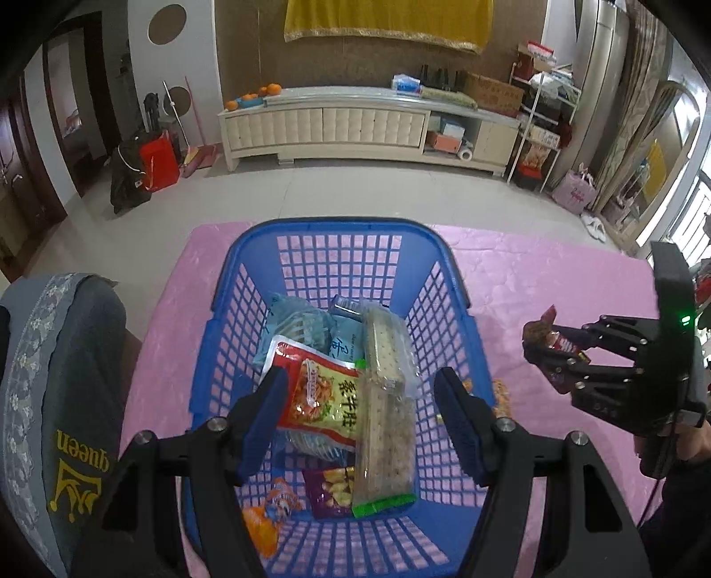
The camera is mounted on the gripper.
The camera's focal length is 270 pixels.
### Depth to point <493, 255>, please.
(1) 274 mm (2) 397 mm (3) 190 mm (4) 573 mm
(2) 397 mm

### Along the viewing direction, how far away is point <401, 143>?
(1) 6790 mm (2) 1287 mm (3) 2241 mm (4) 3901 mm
(2) 1287 mm

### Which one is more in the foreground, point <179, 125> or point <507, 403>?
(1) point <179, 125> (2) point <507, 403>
(2) point <507, 403>

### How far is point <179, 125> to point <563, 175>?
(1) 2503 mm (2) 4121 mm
(1) 2503 mm

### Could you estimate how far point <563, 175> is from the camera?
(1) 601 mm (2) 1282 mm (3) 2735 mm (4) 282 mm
(2) 1282 mm

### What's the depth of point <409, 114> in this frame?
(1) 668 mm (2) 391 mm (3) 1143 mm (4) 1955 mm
(3) 1143 mm

